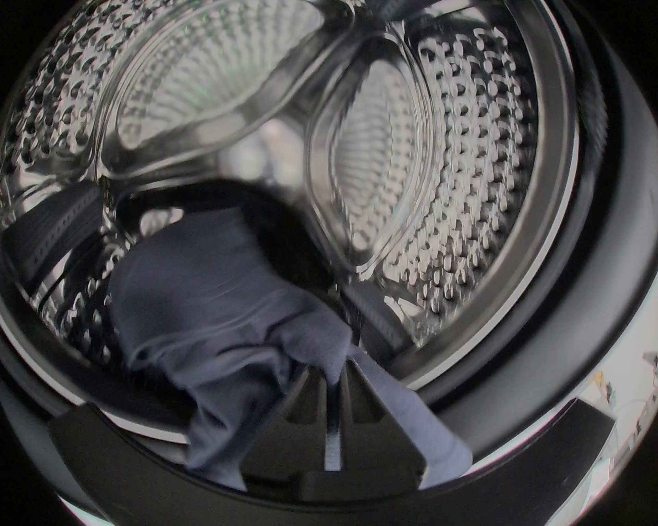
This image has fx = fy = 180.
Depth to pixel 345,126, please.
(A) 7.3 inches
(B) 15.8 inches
A
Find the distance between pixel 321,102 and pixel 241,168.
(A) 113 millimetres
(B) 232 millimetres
A
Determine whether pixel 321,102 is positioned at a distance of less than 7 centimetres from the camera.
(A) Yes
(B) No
B
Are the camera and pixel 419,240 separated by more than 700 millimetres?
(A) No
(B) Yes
A
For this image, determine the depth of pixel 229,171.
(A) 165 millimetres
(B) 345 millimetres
A
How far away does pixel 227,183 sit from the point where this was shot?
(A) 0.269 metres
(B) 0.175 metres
B
